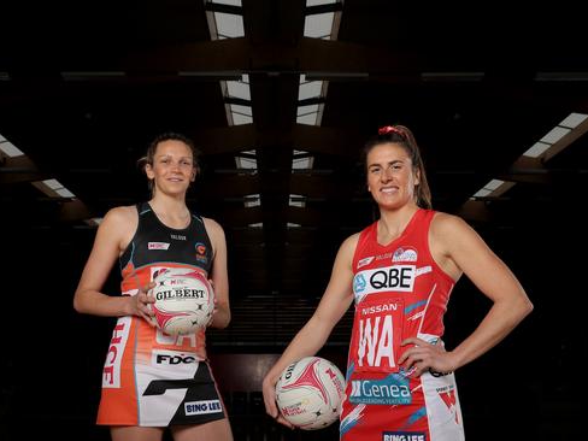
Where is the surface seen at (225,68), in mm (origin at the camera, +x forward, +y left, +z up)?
(10782, 952, 2131)

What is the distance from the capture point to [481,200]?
1947 cm

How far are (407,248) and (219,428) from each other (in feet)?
3.54

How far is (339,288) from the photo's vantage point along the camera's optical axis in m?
2.54

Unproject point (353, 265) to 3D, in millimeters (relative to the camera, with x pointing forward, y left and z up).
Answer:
(2404, -186, -141)

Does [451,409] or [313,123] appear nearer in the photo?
[451,409]

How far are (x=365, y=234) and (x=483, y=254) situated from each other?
465mm

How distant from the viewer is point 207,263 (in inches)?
115

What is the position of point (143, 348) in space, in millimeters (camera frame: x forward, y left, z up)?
(2705, 527, -451)

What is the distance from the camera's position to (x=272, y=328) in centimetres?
3149

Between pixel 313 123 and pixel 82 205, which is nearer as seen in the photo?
pixel 313 123

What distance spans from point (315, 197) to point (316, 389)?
16158mm

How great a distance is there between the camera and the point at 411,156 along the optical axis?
7.74 feet

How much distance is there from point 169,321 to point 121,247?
0.41 metres

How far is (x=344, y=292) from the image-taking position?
8.36 ft

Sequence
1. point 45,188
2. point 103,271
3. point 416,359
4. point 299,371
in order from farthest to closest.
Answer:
point 45,188 > point 103,271 > point 299,371 > point 416,359

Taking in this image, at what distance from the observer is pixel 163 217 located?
115 inches

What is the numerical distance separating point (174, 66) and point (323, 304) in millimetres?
8910

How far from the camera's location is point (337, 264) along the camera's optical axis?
2.54 meters

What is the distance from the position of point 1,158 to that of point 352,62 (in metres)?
8.17

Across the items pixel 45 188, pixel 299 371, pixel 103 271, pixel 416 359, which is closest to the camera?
pixel 416 359

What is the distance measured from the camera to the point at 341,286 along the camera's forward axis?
100 inches
